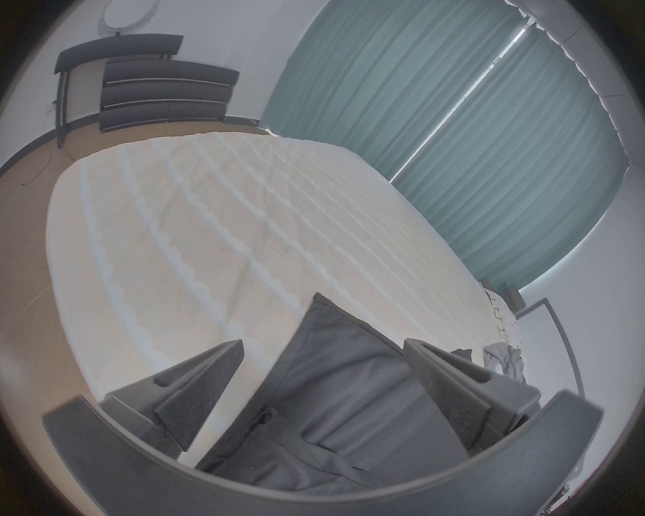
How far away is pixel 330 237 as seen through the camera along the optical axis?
34.3 cm

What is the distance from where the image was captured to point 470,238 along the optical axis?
4.108 feet

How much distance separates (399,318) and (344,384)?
0.19 m

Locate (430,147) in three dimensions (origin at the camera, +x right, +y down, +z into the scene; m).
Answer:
(0.884, -0.897, 1.115)

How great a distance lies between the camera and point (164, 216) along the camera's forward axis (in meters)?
0.18

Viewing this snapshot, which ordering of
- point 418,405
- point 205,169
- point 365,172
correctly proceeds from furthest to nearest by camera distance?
point 365,172 → point 205,169 → point 418,405

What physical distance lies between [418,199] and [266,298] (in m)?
1.58

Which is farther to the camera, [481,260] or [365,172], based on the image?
[481,260]

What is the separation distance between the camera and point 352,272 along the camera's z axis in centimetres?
31.7

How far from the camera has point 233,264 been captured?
7.99 inches

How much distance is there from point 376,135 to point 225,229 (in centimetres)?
160.0

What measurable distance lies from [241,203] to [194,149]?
0.18 metres

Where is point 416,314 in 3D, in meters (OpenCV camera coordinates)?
(0.212, 0.127, 0.351)

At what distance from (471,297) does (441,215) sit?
86.4 centimetres

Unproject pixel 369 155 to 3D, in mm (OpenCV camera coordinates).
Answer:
(432, -927, 1401)

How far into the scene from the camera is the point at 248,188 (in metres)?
0.30

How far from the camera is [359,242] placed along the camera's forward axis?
0.39m

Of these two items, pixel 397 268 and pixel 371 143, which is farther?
pixel 371 143

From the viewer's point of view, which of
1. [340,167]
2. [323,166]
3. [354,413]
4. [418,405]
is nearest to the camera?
[354,413]

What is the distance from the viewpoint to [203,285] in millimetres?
168

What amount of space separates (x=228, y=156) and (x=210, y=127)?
61.94 inches

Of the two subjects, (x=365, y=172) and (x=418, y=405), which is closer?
(x=418, y=405)

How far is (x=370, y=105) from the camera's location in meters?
1.17
